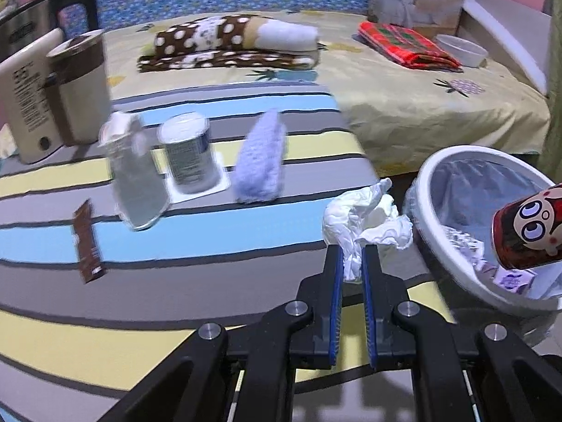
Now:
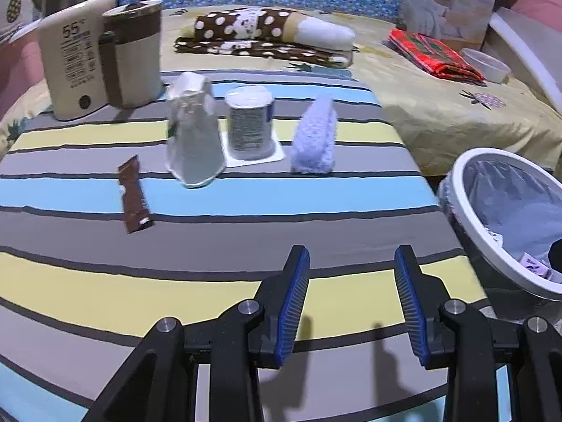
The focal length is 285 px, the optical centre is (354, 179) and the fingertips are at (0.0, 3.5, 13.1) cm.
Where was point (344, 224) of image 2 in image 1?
[292, 258]
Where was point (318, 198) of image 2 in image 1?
[261, 231]
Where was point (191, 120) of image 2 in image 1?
[121, 165]
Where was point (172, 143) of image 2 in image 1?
[114, 186]
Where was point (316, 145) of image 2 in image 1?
[256, 172]
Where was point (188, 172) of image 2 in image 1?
[133, 215]
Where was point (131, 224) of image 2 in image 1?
[86, 274]
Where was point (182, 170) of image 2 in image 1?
[128, 212]
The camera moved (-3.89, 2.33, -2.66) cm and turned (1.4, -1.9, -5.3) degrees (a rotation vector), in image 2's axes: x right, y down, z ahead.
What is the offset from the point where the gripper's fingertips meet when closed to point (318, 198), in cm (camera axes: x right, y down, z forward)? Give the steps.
In image 1: (261, 231)
Lens distortion: too large to triangulate
Depth ≈ 24.6 cm
Right of the camera = (x - centre x) * depth / focal length = (318 - 354) * 24.6 / 285 = -3.1 cm
Down from the camera = (y - centre y) * depth / focal length = (198 - 179) * 24.6 / 285 = 1.6 cm
From the fingertips = (right, down, depth) - fingertips = (-3.1, 1.6, 24.6) - (0.0, 3.5, 13.1) = (-3.1, -1.9, 11.5) cm
Would closing now pinch that exact spot? no
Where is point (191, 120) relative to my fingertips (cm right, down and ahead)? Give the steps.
In image 1: (121, 165)
Lens distortion: too large to triangulate
Depth ≈ 19.0 cm
Right of the camera ≈ -12.6 cm
Down from the camera ≈ -4.6 cm
From the fingertips = (right, down, depth) - fingertips = (-12.6, -4.6, 19.0) - (0.0, 3.5, 13.1) = (-12.6, -8.1, 5.9) cm
Would closing now pinch that exact spot? no
